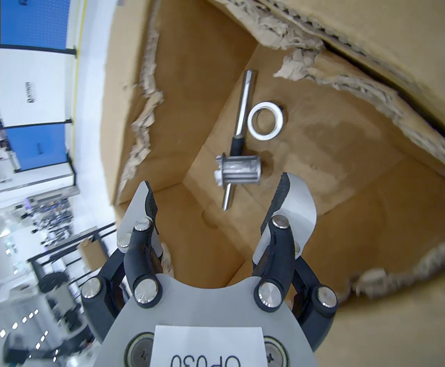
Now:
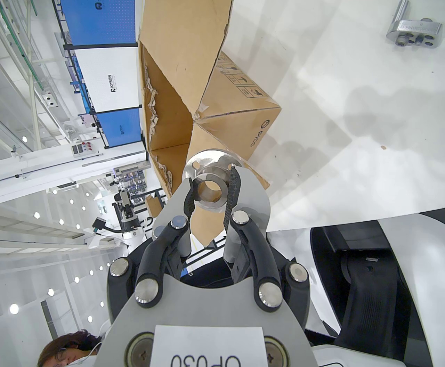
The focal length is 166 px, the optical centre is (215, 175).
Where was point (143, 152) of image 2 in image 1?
[69, 176]
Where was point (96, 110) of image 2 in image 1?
[5, 124]
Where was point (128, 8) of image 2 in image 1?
[62, 8]
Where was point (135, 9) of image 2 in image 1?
[71, 11]
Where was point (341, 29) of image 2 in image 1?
out of view
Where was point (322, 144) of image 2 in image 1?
out of view
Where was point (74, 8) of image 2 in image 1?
out of view
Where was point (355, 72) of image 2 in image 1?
out of view
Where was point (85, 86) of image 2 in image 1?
out of view
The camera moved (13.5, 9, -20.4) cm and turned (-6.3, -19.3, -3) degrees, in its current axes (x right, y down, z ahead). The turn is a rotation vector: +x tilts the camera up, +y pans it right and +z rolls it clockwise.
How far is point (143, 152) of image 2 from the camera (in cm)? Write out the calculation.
Match in image 1: (69, 176)
Lens distortion: too large to triangulate
Depth ≈ 494.2 cm
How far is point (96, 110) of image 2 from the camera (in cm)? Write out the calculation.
Match in image 1: (5, 124)
Lens distortion: too large to triangulate
Depth ≈ 340.9 cm
